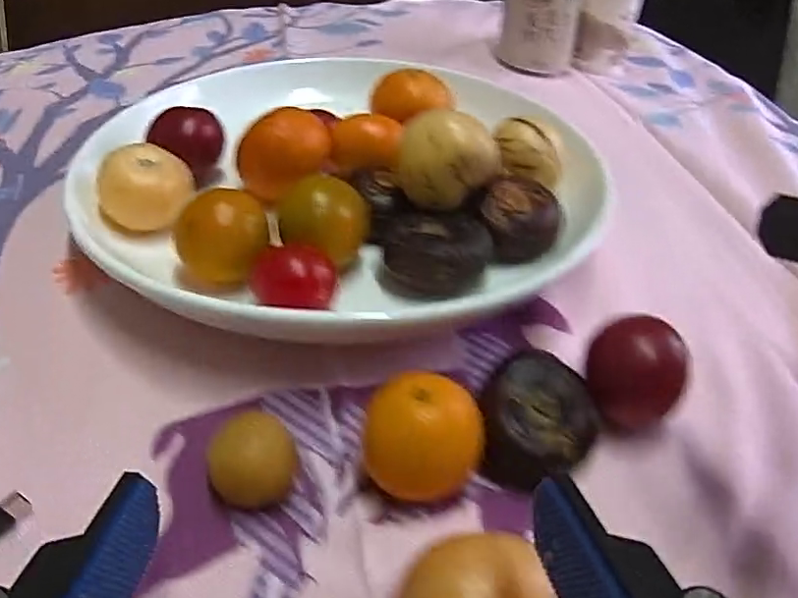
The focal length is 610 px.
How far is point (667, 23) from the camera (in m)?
1.098
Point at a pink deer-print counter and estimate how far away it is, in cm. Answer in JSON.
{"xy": [727, 233], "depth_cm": 29.4}
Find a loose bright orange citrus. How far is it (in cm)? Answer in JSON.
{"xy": [423, 436], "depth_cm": 16.2}
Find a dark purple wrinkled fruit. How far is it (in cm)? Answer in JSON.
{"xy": [541, 419], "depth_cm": 18.0}
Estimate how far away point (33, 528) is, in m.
0.166
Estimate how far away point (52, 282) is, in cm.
25.1
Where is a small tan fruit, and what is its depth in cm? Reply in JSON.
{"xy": [253, 459], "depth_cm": 16.7}
